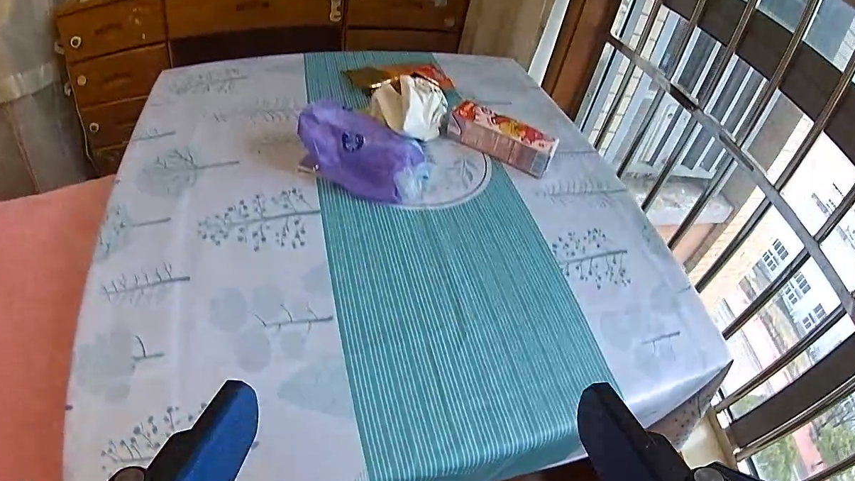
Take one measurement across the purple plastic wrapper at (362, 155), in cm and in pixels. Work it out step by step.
Real size ~ 14.6 cm
Edge pixels: (298, 122), (420, 186)
Apparent size = sqrt((420 - 298)**2 + (186 - 122)**2) = 138 px
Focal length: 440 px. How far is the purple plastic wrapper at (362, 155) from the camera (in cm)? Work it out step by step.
Depth = focal length * real size / apparent size = 440 * 14.6 / 138 = 46.6 cm
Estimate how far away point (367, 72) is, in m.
0.625
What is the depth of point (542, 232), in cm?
47.5
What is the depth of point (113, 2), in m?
0.781
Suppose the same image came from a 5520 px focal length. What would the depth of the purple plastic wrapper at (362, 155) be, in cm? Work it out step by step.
Depth = focal length * real size / apparent size = 5520 * 14.6 / 138 = 584.0 cm
